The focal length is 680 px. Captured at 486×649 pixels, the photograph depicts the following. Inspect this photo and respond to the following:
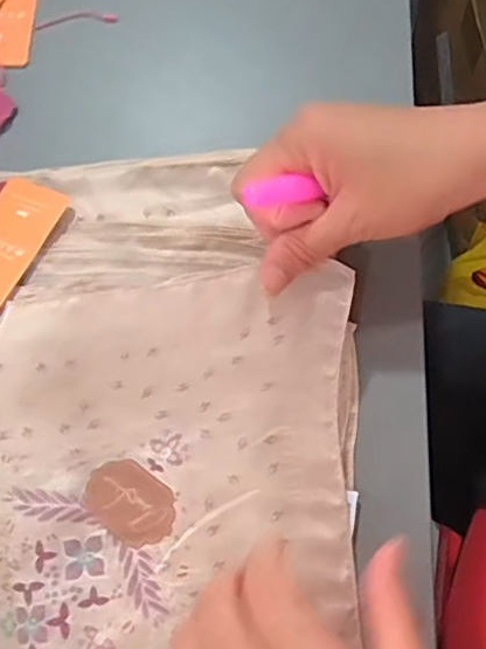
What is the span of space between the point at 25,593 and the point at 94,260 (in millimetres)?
173

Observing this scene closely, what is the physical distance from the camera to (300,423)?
13.64 inches

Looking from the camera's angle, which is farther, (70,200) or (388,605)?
(70,200)

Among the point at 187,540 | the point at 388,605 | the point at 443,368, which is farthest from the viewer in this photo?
the point at 443,368

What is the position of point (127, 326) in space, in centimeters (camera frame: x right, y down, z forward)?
(-5.8, 0.1, 35.3)

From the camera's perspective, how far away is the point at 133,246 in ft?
1.299

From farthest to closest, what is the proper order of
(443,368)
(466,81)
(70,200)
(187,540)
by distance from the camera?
(466,81) → (443,368) → (70,200) → (187,540)

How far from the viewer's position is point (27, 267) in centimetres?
39.4

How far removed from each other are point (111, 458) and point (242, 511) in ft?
0.232

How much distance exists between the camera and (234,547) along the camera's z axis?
1.115 ft

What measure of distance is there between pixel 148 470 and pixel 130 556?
4.1 centimetres

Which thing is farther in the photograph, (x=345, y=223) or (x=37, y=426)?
(x=37, y=426)

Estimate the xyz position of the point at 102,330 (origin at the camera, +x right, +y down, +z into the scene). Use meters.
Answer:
(-0.071, 0.003, 0.354)

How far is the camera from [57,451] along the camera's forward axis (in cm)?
34.9

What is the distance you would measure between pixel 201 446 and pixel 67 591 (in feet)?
0.292

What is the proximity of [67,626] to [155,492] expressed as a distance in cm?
6.9

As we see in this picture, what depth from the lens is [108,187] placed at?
40.9 centimetres

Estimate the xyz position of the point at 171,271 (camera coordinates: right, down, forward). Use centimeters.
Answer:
(-4.0, -3.0, 38.7)

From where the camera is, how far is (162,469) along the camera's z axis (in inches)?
13.67

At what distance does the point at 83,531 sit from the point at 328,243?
0.182 m

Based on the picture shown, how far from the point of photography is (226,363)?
0.351m

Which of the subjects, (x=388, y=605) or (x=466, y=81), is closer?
(x=388, y=605)

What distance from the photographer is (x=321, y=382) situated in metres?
0.344
